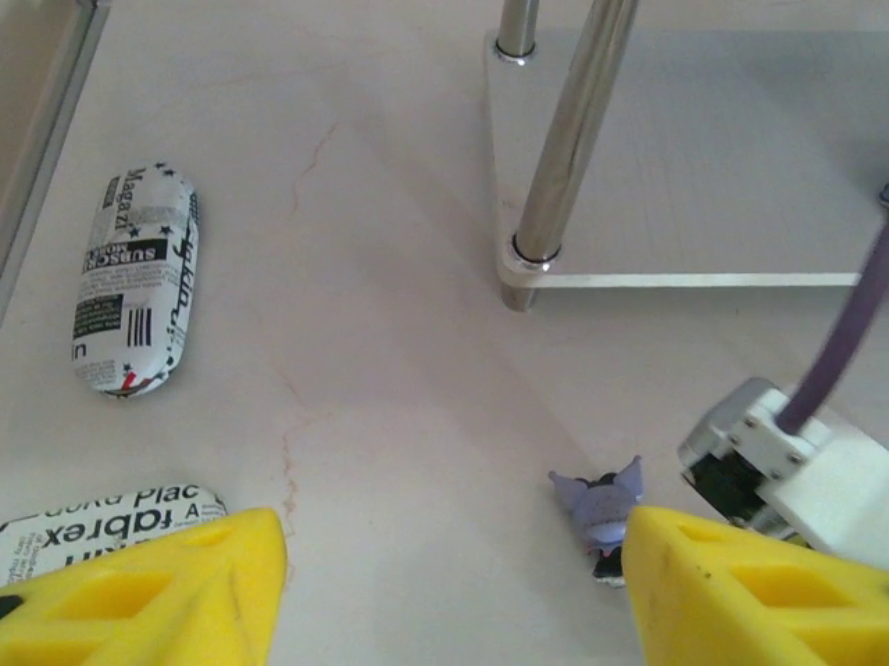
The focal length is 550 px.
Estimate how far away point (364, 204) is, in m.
0.40
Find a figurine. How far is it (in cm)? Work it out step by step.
Position in the image: (600, 505)
Edges: (597, 480), (616, 586)
Size in pixels = sqrt((616 - 597)^2 + (586 - 480)^2) = 108 px
True size ≈ 5.8 cm
Depth = focal length * true size / size in pixels = 550 * 5.8 / 108 = 29.5 cm
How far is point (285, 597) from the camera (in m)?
0.29
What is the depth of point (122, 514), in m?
0.28
